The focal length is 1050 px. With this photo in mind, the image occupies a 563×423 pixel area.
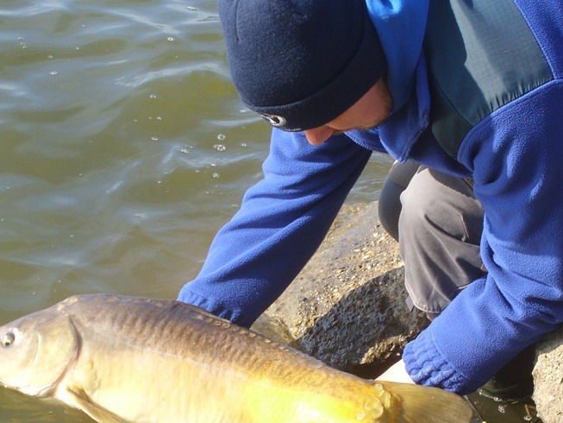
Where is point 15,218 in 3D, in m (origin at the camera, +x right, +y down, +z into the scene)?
(-1.24, 0.03, 4.90)

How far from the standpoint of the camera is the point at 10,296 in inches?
175

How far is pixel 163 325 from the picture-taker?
351 cm

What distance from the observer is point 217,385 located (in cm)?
342

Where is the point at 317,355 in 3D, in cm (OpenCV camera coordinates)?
(14, 57, 413)

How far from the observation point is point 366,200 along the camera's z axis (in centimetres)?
550

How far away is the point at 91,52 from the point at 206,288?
2792 mm

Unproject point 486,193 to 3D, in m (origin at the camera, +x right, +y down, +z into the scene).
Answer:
(0.56, -0.05, 2.84)

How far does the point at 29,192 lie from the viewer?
16.6 ft

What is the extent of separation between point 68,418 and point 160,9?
347 centimetres

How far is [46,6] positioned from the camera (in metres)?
6.50

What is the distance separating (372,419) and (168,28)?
391cm

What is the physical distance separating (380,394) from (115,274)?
1876 mm

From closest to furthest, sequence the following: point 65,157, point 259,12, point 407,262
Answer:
1. point 259,12
2. point 407,262
3. point 65,157

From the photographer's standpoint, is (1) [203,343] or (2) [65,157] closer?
(1) [203,343]

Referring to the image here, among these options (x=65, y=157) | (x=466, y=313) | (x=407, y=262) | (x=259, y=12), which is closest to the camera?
(x=259, y=12)

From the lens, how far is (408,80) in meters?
2.73

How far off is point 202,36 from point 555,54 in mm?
4075

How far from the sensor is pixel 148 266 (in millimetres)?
4777

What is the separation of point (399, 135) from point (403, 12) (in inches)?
16.0

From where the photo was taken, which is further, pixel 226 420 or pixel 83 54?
pixel 83 54

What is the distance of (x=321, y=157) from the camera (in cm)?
353
